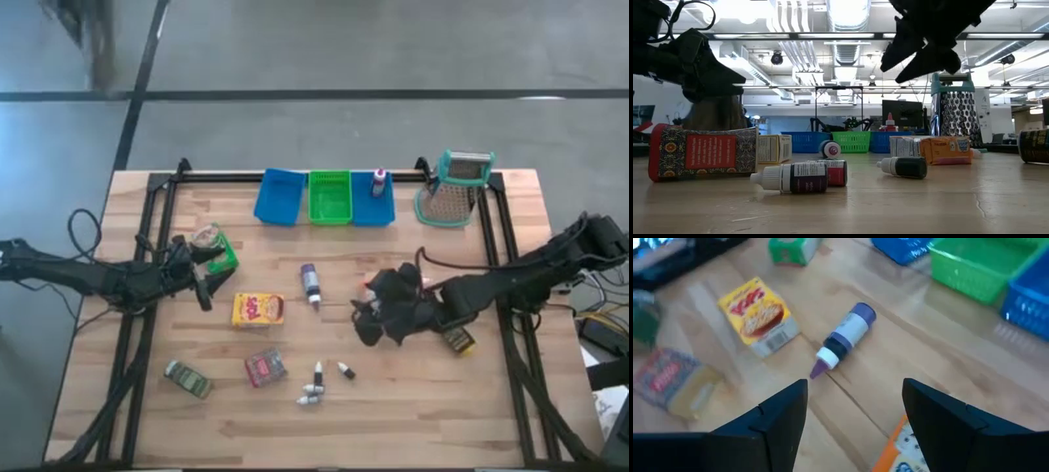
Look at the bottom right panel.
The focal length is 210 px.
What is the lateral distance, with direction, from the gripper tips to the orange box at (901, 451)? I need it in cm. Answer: right 4.1 cm
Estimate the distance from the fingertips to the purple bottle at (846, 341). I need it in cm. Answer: 15.4 cm
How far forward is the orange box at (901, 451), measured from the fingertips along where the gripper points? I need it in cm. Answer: 4.3 cm
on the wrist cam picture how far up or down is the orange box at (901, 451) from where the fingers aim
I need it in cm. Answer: down 8.4 cm
